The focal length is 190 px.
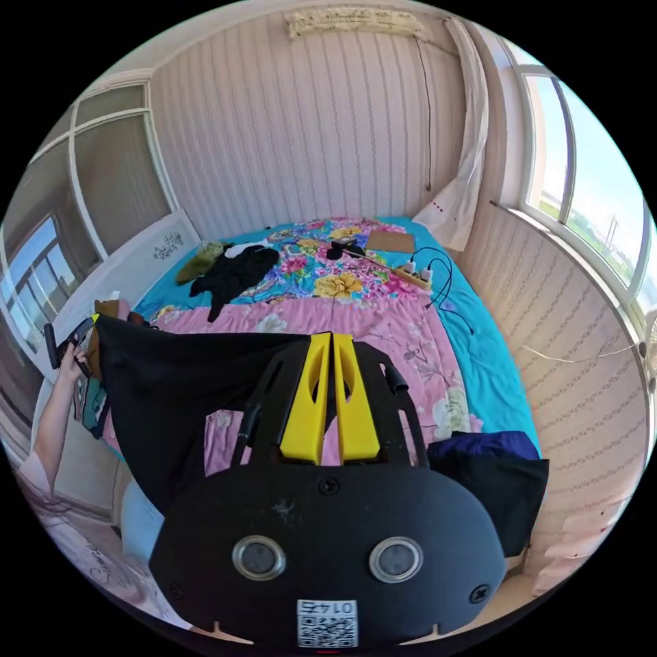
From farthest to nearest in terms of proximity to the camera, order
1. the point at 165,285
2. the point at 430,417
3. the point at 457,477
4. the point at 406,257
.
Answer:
the point at 165,285 > the point at 406,257 > the point at 430,417 > the point at 457,477

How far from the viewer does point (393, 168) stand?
3.839ft

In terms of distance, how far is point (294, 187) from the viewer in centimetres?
137.1

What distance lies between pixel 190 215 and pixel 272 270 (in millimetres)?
1555

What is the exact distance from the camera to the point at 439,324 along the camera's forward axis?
663 mm

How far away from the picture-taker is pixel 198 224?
5.283 ft

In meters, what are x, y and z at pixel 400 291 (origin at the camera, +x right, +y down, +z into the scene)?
(0.326, -0.199, 0.827)

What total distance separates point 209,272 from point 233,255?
22.9 cm

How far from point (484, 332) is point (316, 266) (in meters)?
0.875

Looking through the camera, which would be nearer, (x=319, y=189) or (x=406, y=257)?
(x=406, y=257)

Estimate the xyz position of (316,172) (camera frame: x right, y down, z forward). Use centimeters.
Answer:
(-10.6, -135.3, 126.7)

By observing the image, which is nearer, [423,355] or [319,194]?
[423,355]

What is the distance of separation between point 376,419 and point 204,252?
1691 mm

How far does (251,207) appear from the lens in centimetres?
151.8

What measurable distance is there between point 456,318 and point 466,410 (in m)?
0.376

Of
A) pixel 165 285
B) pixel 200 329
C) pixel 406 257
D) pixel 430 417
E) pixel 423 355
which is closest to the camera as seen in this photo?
pixel 430 417

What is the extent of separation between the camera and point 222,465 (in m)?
0.424

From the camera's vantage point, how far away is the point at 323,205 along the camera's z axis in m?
1.493

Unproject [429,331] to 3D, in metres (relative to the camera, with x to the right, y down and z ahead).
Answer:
(0.368, -0.012, 0.648)

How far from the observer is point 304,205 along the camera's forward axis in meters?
1.502

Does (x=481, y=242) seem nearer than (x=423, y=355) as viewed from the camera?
No

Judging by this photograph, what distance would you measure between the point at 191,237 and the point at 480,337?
2.521m

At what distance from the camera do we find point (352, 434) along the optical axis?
0.207 ft
